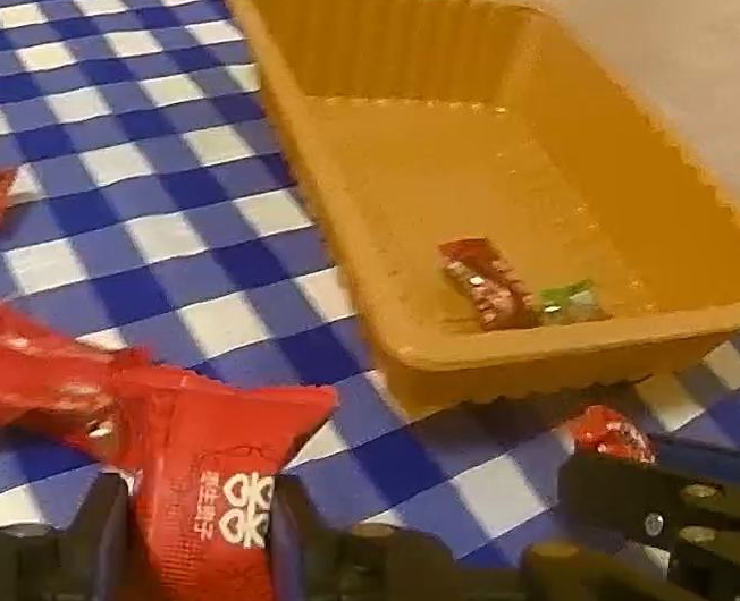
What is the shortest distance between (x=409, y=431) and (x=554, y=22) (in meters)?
0.290

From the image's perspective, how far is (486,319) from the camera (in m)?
0.357

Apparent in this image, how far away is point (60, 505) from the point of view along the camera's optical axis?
25.4cm

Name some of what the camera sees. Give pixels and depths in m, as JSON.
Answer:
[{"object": "big red snack pack", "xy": [213, 535], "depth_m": 0.141}]

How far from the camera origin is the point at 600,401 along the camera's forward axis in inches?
13.92

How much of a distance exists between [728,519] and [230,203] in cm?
28.2

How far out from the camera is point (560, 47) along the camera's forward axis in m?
0.479

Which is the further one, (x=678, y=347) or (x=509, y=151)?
(x=509, y=151)

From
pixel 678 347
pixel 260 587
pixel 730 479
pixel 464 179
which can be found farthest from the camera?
pixel 464 179

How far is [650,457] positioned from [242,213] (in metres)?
0.228

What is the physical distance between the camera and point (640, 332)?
11.41 inches

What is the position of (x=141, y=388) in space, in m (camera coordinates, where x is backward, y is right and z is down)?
(-0.160, -0.044, 0.017)

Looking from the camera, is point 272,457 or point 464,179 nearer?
point 272,457

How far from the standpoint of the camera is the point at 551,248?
1.392ft

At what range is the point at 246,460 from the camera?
149 millimetres

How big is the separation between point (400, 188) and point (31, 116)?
0.626 feet

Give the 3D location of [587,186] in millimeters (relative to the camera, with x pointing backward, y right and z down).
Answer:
(-456, 121, -62)

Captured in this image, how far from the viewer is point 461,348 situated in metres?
0.261
